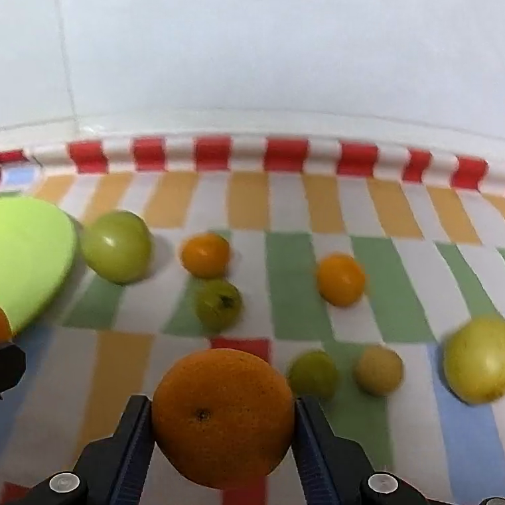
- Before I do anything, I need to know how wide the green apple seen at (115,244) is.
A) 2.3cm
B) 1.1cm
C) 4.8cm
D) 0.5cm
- C
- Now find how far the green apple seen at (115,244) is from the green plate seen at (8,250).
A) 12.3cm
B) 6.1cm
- A
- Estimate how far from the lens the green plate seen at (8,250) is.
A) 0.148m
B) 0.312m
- B
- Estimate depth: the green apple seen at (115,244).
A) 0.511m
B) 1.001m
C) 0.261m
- C
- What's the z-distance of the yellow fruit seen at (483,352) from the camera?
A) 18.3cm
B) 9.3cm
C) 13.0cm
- A
